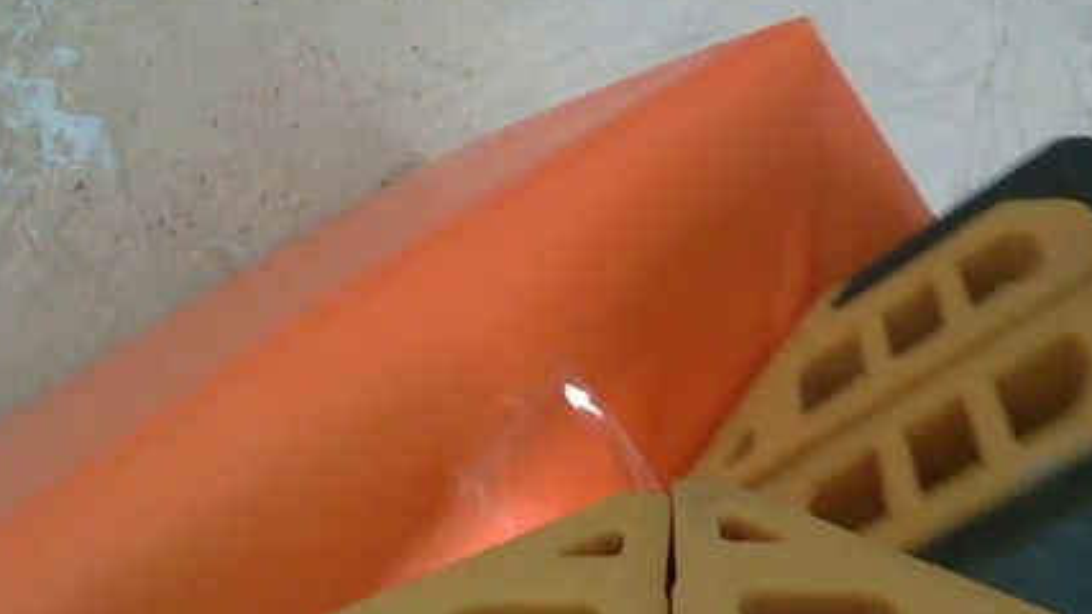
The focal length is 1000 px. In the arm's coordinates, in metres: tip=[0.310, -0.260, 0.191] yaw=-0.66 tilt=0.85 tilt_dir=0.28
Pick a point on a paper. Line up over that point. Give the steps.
Paper: pixel (361, 400)
Spot straight below the gripper: (552, 498)
Offset right in the picture ≈ -0.023 m
Offset up in the picture ≈ 0.011 m
Picture right, in the arm's axes = (cos(yaw), sin(yaw)) = (cos(-0.66), sin(-0.66)) = (0.790, -0.613)
Picture up, in the arm's axes = (-sin(yaw), cos(yaw)) = (0.613, 0.790)
Move = offset right · picture right + offset up · picture up = -0.023 · (0.790, -0.613) + 0.011 · (0.613, 0.790) = (-0.011, 0.023) m
New position = tip + move = (0.310, -0.260) + (-0.011, 0.023) = (0.299, -0.237) m
Distance to move = √((-0.011)² + 0.023²) = 0.025 m
Lined up already (within 0.02 m)? 0.025 ≥ 0.02, so no
